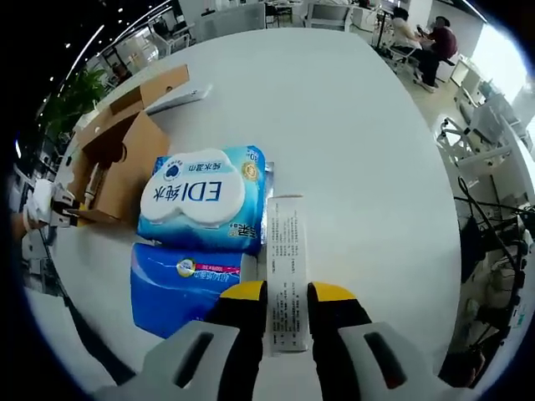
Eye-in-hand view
The z-distance from the camera to the box at (288, 333) is 98 mm.
From the image, the width of the box at (288, 333) is estimated at 27 mm.
